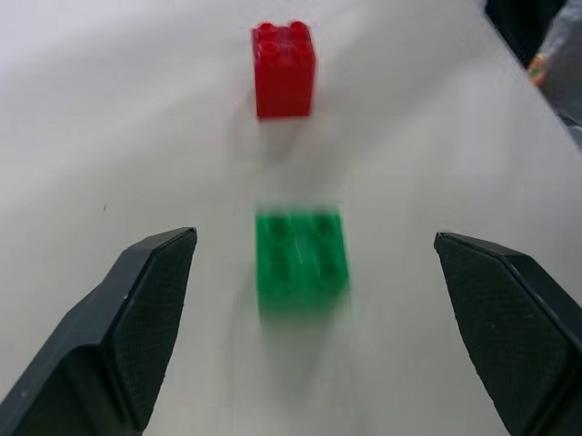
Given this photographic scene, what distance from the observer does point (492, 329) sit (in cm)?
7.6

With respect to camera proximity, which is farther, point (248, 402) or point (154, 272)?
point (248, 402)

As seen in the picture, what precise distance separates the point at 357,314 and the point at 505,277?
0.237ft

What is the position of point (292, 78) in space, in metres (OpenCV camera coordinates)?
(0.001, -0.077, 0.194)

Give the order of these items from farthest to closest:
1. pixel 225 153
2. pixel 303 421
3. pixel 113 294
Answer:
pixel 225 153
pixel 303 421
pixel 113 294

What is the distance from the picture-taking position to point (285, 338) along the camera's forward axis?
13.6 centimetres

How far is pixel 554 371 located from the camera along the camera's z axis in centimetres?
6.0

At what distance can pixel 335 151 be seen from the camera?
7.59 inches

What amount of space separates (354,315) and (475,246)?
0.208 ft

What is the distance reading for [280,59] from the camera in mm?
188

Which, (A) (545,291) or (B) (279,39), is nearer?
(A) (545,291)

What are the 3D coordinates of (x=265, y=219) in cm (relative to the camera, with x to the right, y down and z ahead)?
(-1.0, 0.0, 14.5)

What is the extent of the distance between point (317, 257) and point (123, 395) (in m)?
0.084

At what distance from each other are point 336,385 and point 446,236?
6.8 centimetres

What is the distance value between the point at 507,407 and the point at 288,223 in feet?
0.301

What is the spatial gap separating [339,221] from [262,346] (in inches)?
2.23

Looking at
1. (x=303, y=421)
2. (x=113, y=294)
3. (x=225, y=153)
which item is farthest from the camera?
(x=225, y=153)

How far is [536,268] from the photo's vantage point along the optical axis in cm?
7.2

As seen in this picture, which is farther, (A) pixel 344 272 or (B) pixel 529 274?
(A) pixel 344 272

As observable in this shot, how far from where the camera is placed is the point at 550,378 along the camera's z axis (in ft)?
0.200

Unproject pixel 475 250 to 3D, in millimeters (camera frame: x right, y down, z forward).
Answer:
(44, 7, 85)

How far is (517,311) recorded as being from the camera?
6.9cm

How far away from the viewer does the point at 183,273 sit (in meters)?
0.093
